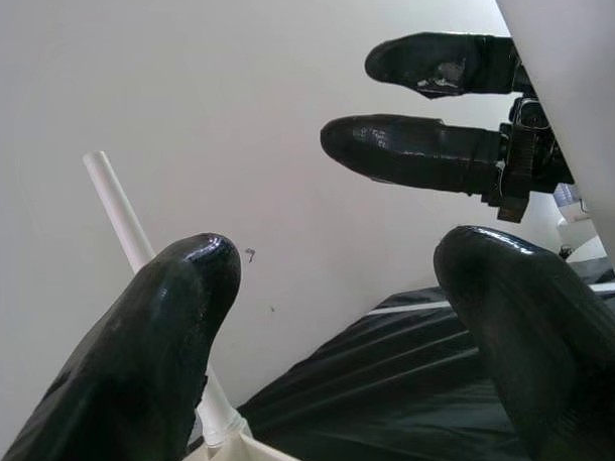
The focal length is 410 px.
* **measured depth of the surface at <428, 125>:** 171 mm.
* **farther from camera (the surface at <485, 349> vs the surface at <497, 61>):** The surface at <497, 61>.
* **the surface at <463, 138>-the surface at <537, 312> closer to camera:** The surface at <537, 312>.
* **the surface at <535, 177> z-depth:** 159 mm.
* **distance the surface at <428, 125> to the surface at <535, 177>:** 46 mm.
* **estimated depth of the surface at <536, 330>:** 65 mm.
